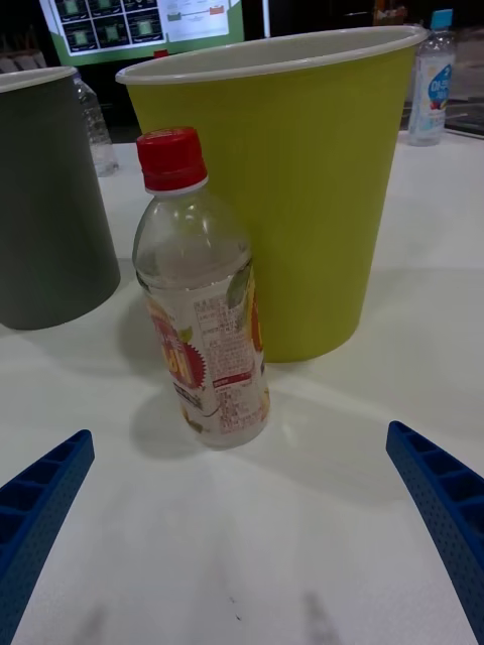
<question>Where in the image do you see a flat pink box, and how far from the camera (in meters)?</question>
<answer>Can't see any flat pink box</answer>
<question>Is there a green bin in view? Yes or no?</question>
<answer>Yes</answer>
<question>delta depth the dark gray cup-shaped bin at pixel x=45, y=201 vs pixel x=313, y=452? Report lengths in meters. Round it.</question>
<answer>Roughly 0.09m</answer>
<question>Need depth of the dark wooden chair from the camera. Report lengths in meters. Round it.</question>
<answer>Not in view</answer>
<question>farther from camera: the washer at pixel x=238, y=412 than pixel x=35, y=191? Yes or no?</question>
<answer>Not in the image</answer>
<question>what is distance between pixel x=322, y=597 and pixel x=49, y=416
Report lengths in meters. Round it.</question>
<answer>Roughly 0.25m</answer>
<question>Estimate depth: the bottle at pixel x=202, y=303. Report lengths in meters. Round it.</question>
<answer>Roughly 0.21m</answer>
<question>Find the distance between pixel x=193, y=333 and the camera. Report lengths in meters. Round it.</question>
<answer>Roughly 0.22m</answer>
